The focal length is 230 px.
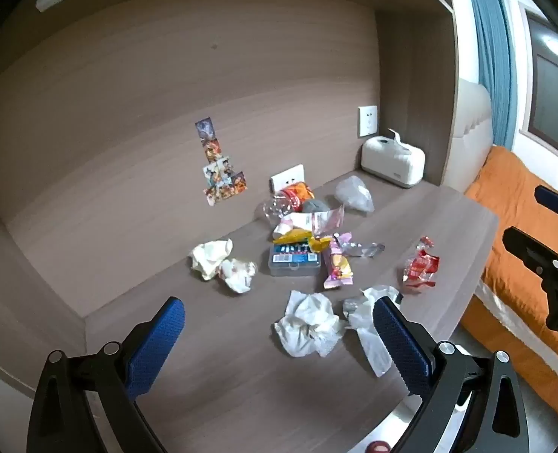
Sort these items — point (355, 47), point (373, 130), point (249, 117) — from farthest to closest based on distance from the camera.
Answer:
point (373, 130) → point (355, 47) → point (249, 117)

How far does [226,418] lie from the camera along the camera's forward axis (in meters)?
0.210

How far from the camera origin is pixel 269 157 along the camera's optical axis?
1.496 ft

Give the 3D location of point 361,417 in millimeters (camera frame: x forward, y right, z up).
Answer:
(194, 101, -227)

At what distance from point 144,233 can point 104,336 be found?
0.220 m

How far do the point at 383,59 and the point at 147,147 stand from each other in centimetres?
63.0

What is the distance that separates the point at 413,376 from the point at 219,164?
16.15 inches

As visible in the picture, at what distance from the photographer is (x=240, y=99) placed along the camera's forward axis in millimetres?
360

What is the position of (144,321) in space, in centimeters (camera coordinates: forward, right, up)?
(33.5, -23.9, -16.5)

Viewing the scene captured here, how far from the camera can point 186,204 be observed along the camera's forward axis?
1.309 ft

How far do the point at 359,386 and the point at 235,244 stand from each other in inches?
13.52

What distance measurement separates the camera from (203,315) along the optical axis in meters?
0.339

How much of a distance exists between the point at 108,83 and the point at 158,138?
12.9cm

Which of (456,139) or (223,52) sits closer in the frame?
(223,52)

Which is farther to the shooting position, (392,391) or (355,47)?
(355,47)

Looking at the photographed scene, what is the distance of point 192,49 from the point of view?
0.865 feet

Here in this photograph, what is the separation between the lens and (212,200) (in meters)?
0.428

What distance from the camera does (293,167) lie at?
1.652 feet

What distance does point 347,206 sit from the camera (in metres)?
0.502

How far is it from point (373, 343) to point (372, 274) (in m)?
0.138

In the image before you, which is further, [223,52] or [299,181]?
[299,181]

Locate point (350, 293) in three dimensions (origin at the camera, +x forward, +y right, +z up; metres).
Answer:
(0.340, 0.111, -0.103)

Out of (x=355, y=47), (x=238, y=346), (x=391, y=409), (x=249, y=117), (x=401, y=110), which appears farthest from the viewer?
(x=401, y=110)
